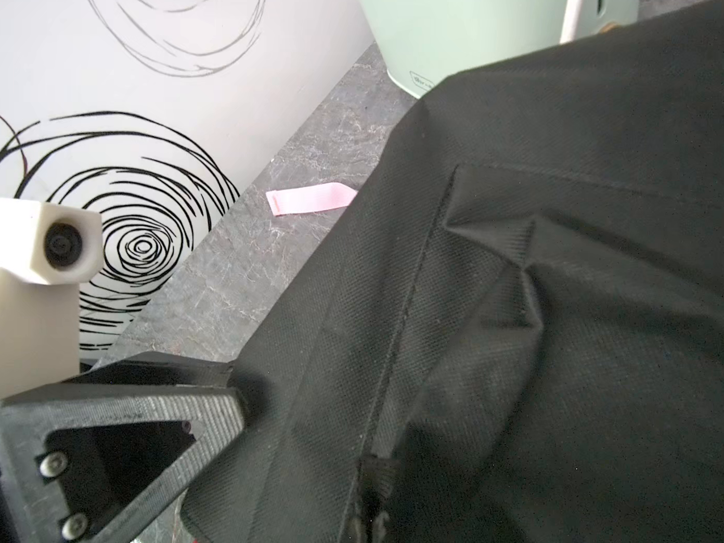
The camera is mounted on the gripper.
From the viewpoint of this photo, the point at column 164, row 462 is 13.0 cm away.
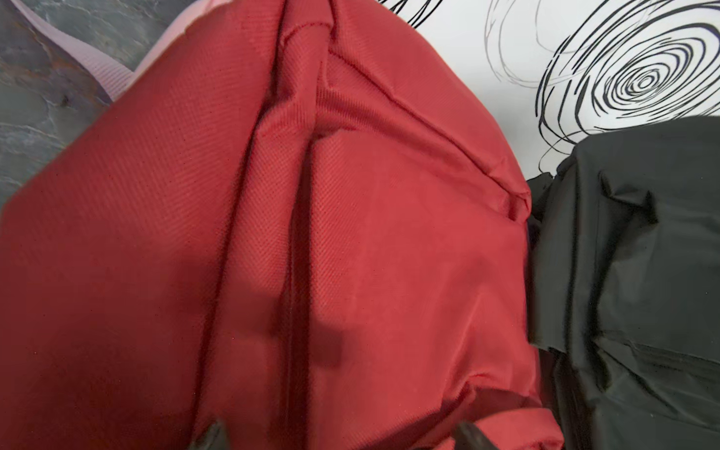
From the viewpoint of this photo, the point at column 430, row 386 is 15.3 cm away.
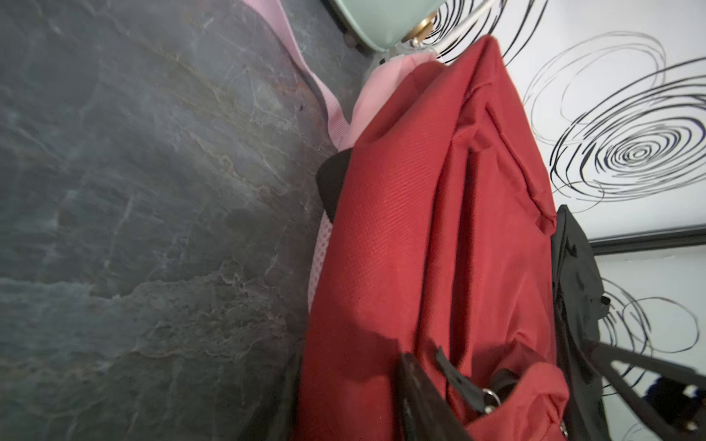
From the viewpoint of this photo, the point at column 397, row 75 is 15.1 cm away.
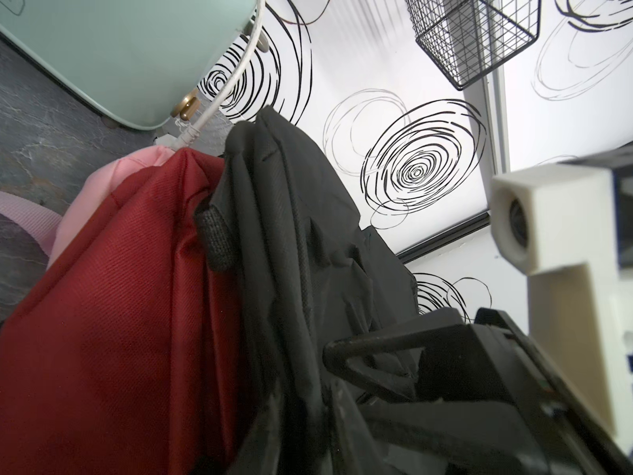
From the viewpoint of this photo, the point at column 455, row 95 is 56.1 cm away.
